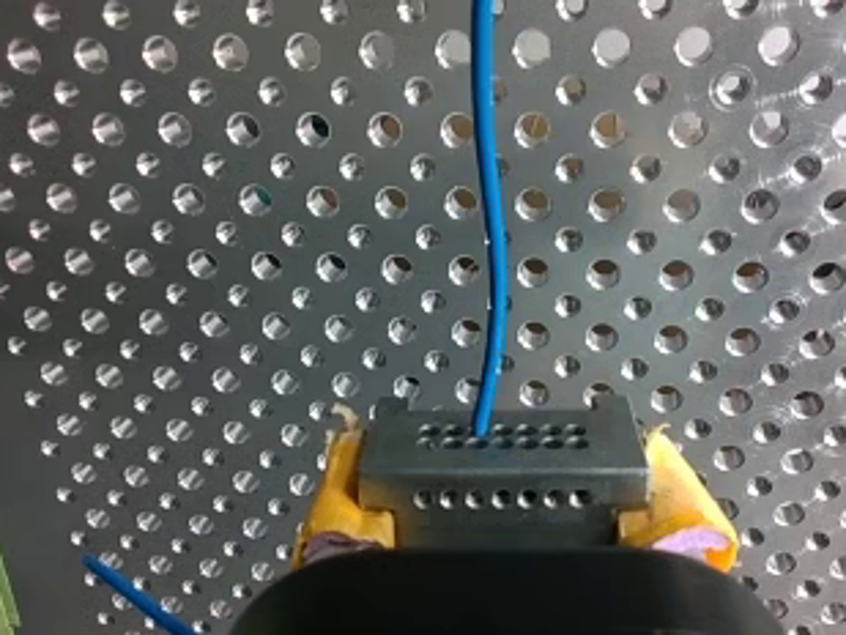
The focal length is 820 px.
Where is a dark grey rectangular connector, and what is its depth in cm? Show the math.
Location: (529, 485)
Endpoints: (359, 474), (647, 471)
Size in pixels = √((647 - 359)² + (474 - 471)²) = 288 px
True size ≈ 4.3 cm
Depth = focal length × true size / size in pixels = 820 × 4.3 / 288 = 12.2 cm
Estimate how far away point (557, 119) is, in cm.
21.7
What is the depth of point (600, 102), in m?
0.213
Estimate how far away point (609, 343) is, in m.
0.247
